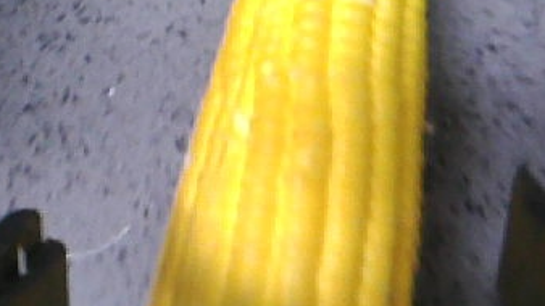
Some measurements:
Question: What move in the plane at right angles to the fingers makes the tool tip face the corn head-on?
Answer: right: 5 millimeters; up: 0 millimeters

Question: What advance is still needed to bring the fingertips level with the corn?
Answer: 30 millimeters

